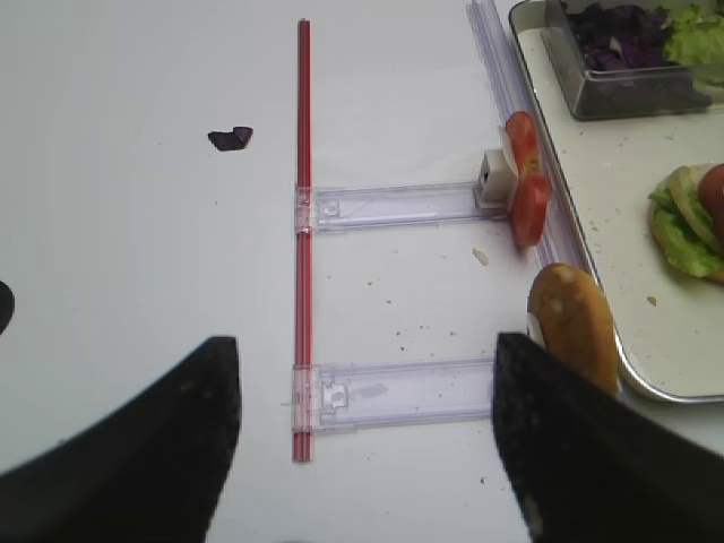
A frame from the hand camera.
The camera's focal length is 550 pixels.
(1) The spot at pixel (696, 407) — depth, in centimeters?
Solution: The camera is 30.9 centimeters from the spot at pixel (696, 407).
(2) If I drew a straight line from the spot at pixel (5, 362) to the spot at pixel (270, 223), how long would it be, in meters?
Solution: Roughly 0.175 meters in a straight line.
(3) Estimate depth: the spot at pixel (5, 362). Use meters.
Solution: It's roughly 0.326 meters from the lens.
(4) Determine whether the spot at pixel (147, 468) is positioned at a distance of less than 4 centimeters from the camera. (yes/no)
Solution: no
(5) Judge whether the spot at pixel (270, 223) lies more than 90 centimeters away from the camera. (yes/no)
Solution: no
